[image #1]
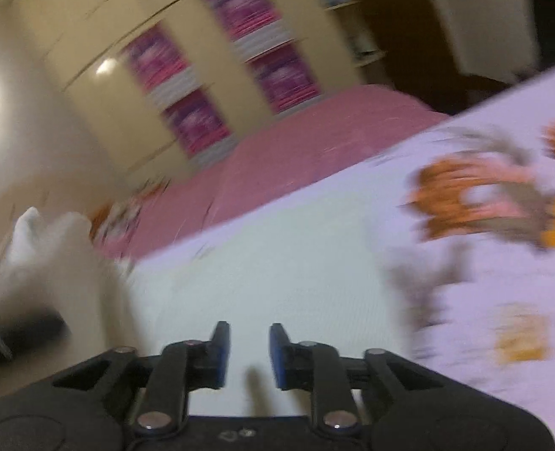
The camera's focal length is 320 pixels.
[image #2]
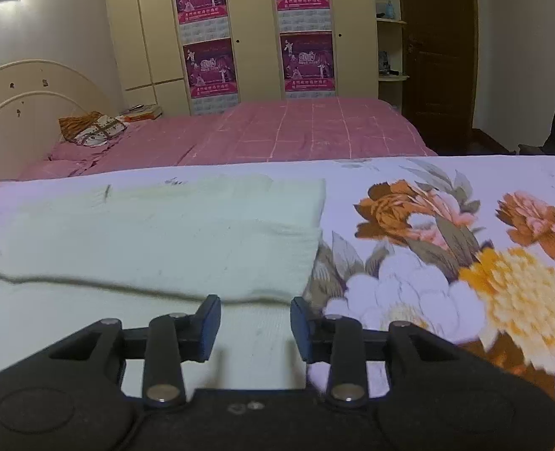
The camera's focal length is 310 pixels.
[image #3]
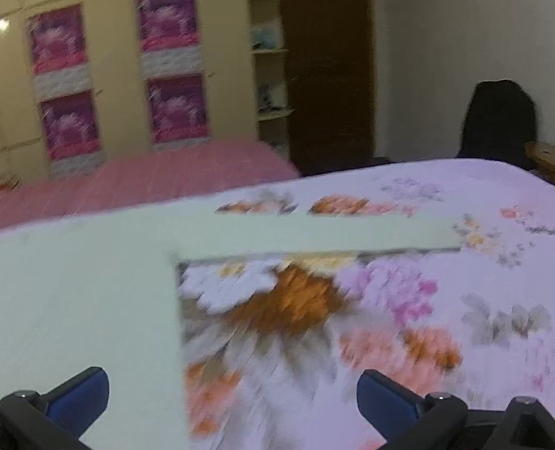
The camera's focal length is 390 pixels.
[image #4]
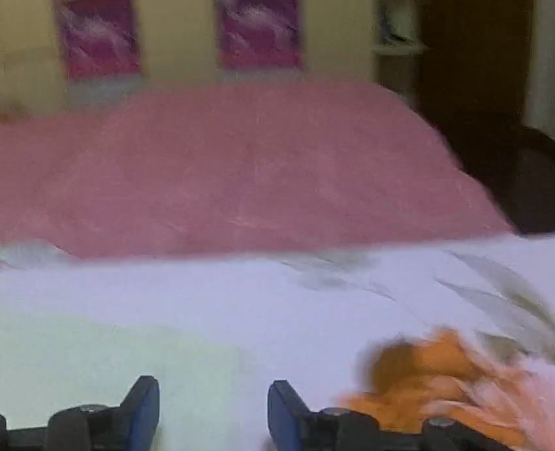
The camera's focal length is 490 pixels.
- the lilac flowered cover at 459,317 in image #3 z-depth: 36 cm
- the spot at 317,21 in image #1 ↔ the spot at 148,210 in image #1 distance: 175 cm
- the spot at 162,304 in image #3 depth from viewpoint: 41 cm
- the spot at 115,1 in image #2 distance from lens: 177 cm
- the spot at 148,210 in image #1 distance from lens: 179 cm
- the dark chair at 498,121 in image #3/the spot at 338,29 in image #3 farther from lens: the spot at 338,29 in image #3
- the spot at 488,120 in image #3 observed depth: 208 cm
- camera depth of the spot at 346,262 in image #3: 46 cm
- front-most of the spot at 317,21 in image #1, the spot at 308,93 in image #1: the spot at 317,21 in image #1
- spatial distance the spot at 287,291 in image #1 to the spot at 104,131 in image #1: 256 cm
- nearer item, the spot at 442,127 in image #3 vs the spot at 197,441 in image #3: the spot at 197,441 in image #3
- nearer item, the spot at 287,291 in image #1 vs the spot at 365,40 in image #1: the spot at 287,291 in image #1
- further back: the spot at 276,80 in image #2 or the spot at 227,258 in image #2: the spot at 276,80 in image #2
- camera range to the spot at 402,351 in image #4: 21 cm
